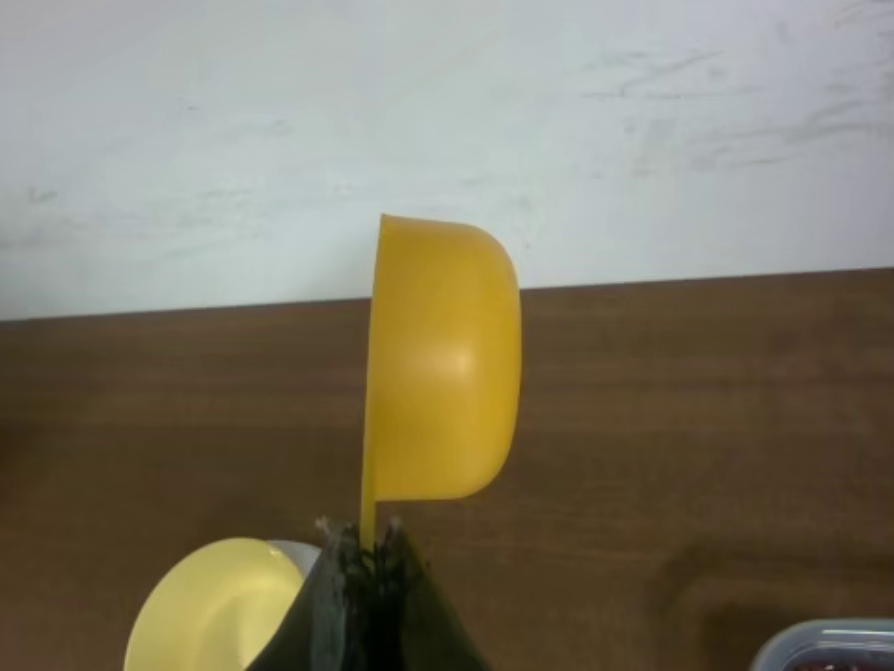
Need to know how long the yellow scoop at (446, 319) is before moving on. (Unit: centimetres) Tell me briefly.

Roughly 5.0 cm.

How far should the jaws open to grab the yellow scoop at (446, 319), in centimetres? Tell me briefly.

2.7 cm

